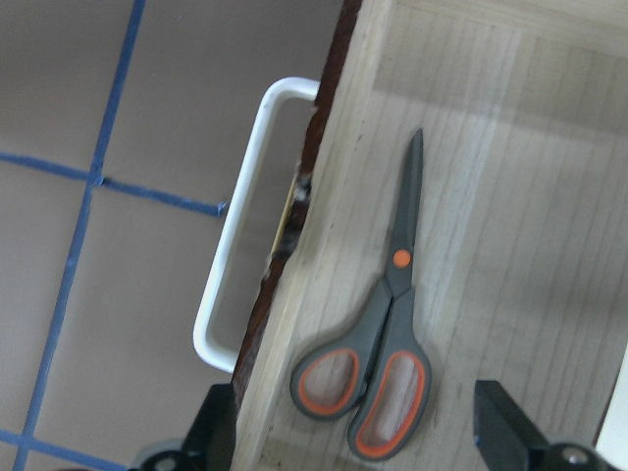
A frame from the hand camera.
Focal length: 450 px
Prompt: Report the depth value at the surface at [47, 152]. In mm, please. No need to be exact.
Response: 411 millimetres

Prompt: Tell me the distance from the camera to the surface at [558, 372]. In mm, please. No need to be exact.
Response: 280 millimetres

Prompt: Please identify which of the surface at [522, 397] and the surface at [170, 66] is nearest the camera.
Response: the surface at [522, 397]

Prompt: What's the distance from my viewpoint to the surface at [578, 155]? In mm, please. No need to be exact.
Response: 284 millimetres

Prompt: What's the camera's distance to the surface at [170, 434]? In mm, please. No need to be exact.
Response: 405 millimetres

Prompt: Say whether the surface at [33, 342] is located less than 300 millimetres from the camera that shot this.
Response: no

